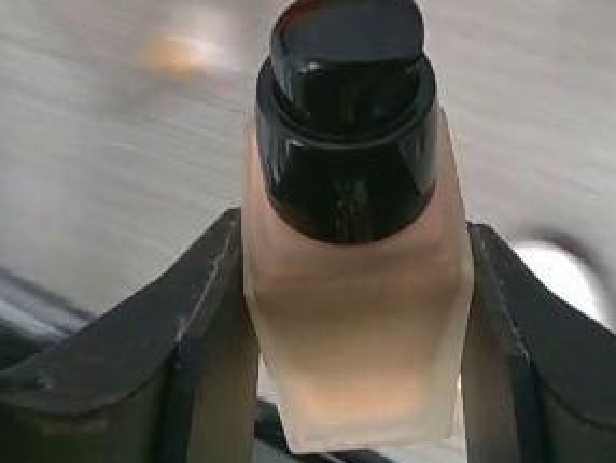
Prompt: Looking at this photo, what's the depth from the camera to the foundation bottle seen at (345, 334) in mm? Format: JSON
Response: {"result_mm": 126}

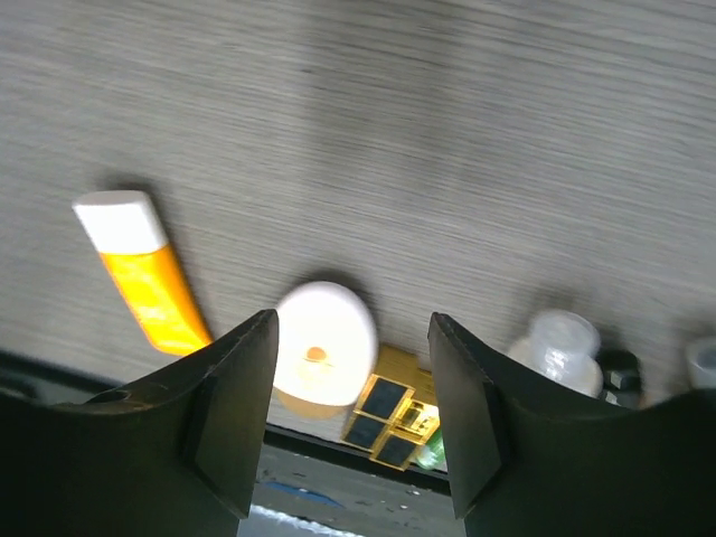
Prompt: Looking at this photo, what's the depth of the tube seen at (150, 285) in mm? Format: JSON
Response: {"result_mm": 225}

